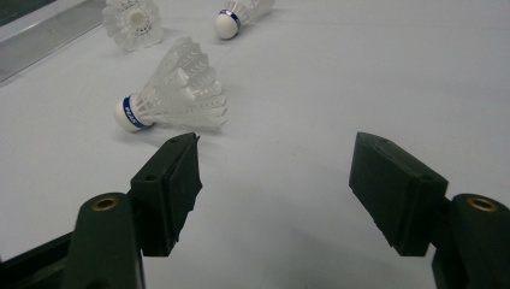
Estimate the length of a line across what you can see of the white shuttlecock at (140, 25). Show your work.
Actual size: about 5.9 cm
Edges: (105, 25), (160, 25)
Apparent size = 160 - 105 = 55 px
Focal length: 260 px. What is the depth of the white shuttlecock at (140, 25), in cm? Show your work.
Depth = focal length * actual size / apparent size = 260 * 5.9 / 55 = 27.9 cm
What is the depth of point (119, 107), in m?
0.186
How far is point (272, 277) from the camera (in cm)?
11.6
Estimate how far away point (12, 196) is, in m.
0.177
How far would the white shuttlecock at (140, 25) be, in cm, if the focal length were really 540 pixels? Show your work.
Depth = focal length * actual size / apparent size = 540 * 5.9 / 55 = 57.9 cm
